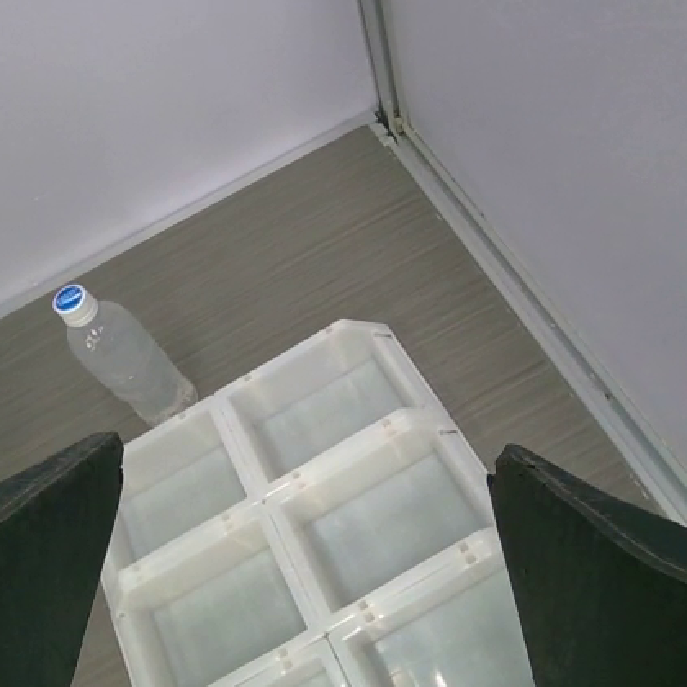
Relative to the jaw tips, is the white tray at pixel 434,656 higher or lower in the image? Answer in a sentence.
In the image, the white tray at pixel 434,656 appears lower than the jaw tips.
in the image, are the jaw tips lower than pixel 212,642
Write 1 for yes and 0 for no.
0.
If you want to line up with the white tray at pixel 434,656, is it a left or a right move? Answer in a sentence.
With the gripper as reference, the white tray at pixel 434,656 sits to the right.
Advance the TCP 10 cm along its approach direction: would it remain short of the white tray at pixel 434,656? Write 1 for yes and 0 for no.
0
